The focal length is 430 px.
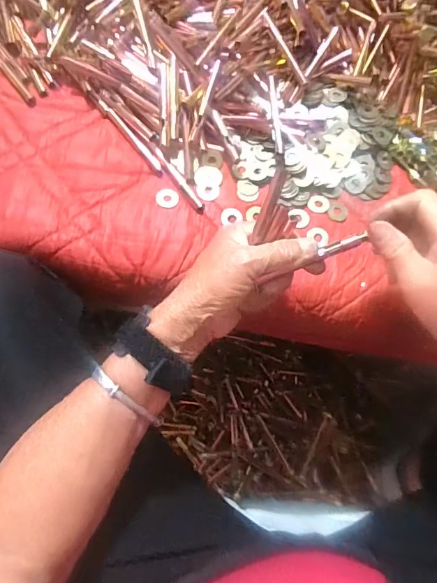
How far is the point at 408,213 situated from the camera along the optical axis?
327 mm

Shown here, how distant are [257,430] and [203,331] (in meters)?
0.390

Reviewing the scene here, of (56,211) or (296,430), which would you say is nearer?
(56,211)

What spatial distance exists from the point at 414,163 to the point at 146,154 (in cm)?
28.2

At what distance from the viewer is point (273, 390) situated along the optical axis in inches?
26.81

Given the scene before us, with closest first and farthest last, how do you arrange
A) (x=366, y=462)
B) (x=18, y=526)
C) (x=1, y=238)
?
1. (x=18, y=526)
2. (x=1, y=238)
3. (x=366, y=462)

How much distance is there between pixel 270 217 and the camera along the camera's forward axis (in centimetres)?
32.9

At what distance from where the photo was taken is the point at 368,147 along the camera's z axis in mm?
444

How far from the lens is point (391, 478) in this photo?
740 millimetres

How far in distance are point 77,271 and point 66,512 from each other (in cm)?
19.7

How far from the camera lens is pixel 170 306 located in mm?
322

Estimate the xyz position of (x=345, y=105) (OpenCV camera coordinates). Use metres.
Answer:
(0.137, -0.201, 0.447)

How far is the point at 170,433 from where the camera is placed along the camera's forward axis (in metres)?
0.713

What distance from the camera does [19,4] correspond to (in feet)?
1.448

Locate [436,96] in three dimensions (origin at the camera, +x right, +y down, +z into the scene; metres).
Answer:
(0.247, -0.221, 0.472)

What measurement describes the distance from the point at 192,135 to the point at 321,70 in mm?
166

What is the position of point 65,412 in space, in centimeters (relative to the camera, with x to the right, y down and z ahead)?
(-10.9, 8.6, 30.9)

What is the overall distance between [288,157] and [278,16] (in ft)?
0.552

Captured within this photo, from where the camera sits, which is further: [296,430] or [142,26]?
[296,430]

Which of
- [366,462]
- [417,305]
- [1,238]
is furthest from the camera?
[366,462]

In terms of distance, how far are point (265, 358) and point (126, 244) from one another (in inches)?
14.62

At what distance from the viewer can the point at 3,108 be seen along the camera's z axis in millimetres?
430

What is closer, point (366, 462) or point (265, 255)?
point (265, 255)
